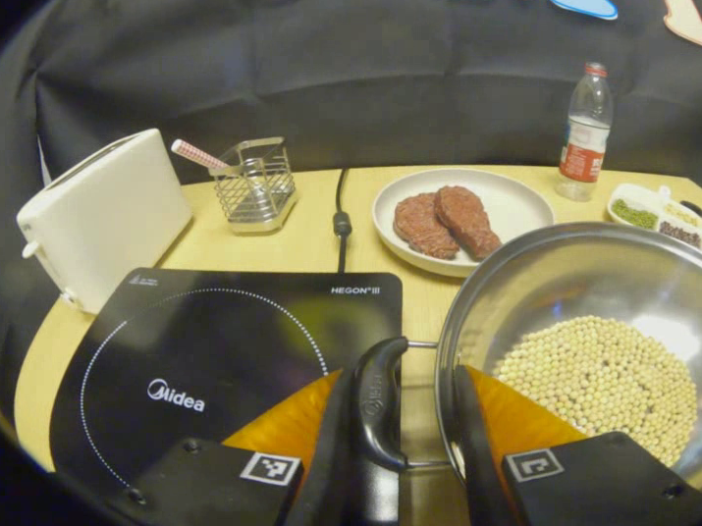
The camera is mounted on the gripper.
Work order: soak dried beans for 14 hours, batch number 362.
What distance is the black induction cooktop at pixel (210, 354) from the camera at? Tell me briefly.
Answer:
In camera coordinates, the black induction cooktop at pixel (210, 354) has a depth of 18.3cm.
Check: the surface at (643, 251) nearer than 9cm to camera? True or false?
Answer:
false
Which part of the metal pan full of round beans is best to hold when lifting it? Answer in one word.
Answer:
Handle
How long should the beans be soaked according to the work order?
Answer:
14 hours
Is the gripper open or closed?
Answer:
The gripper is open, with a gap between its two fingers.
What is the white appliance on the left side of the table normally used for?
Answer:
Toasting bread
